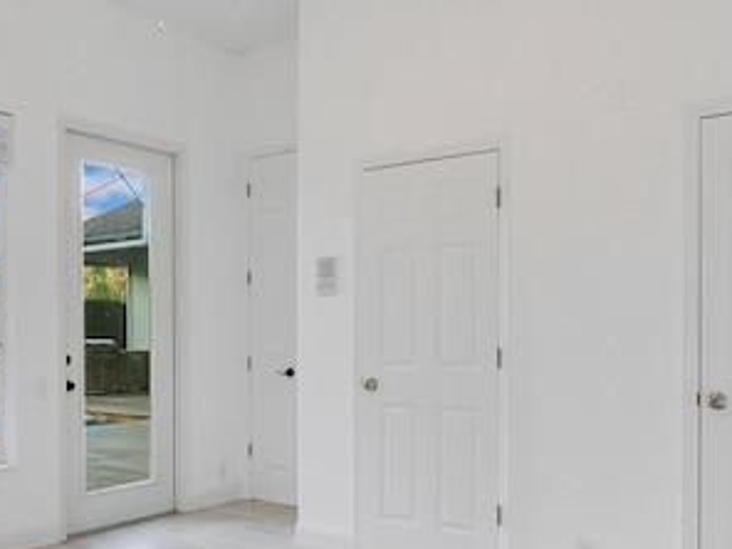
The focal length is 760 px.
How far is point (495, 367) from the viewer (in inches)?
149

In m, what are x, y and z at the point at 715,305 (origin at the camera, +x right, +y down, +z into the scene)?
(1.44, 0.14, 3.25)

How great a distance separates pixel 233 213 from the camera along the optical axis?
5633 millimetres

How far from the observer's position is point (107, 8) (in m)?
4.84

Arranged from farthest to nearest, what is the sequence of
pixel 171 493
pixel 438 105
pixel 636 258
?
pixel 171 493, pixel 438 105, pixel 636 258

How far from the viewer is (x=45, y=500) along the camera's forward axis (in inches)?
169

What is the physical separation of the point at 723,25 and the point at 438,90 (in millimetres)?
1316

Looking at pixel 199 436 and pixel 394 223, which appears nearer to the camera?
pixel 394 223

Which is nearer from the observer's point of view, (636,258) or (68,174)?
(636,258)

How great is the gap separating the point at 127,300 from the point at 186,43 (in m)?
1.82

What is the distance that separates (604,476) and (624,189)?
128 centimetres

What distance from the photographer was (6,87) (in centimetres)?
427

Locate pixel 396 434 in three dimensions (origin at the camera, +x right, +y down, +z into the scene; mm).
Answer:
(160, 869, 4067)

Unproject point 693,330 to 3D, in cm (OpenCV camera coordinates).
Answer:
(136, 25, 327)

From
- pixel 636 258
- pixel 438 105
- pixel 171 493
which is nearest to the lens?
pixel 636 258

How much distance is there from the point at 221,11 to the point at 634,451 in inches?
143

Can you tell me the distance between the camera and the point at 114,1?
190 inches

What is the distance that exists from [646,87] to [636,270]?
794 mm

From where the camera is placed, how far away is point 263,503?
5.38m

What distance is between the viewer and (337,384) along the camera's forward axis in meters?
4.31

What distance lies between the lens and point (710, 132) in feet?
10.9

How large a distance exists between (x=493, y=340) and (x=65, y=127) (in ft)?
9.34

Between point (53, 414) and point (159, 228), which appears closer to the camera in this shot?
point (53, 414)
